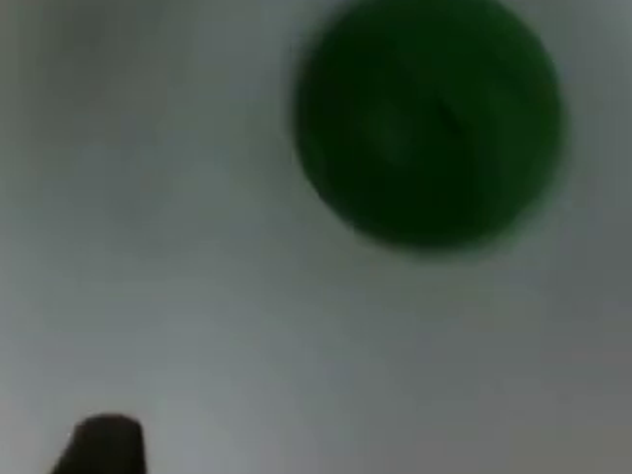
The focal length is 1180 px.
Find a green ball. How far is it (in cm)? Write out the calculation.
Position in the image: (428, 111)
Opposite edges: (333, 21), (524, 212)
Span in the image = √((524 - 333)² + (212 - 21)²) = 270 px
Actual span ≈ 4.4 cm
Distance = focal length × actual span / span in the image = 1180 × 4.4 / 270 = 19.2 cm
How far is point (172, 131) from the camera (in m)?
0.222
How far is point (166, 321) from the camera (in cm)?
21.9
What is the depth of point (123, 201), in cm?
22.1
